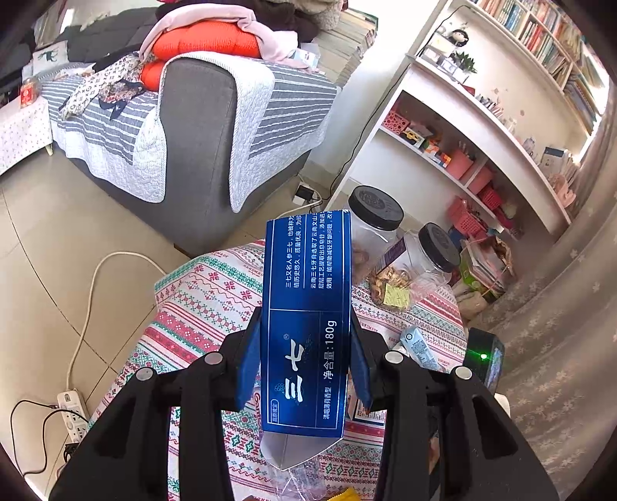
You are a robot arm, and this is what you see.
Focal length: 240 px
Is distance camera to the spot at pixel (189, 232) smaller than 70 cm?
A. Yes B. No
A
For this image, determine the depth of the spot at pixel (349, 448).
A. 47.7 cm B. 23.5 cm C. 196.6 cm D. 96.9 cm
B
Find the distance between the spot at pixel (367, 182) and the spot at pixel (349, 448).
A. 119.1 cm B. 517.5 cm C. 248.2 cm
A
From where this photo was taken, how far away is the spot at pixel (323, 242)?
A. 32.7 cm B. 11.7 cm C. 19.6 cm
B
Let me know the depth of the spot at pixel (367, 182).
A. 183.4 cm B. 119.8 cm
B
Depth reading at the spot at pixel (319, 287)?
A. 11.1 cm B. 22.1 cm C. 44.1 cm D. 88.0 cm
A
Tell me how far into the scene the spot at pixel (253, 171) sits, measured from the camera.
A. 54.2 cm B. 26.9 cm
A
